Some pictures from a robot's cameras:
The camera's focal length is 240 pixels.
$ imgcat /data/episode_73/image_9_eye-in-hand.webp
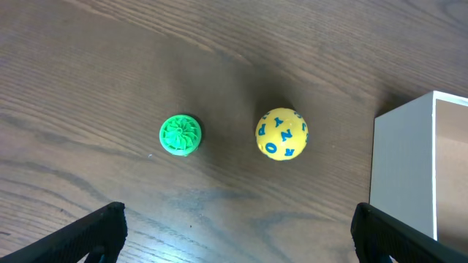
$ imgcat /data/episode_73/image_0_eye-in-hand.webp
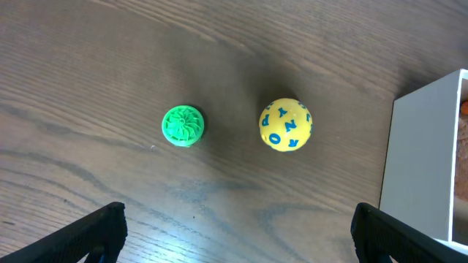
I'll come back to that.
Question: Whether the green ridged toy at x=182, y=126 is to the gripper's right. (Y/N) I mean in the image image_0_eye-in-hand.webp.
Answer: N

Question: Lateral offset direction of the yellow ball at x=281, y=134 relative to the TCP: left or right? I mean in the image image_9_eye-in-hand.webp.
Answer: right

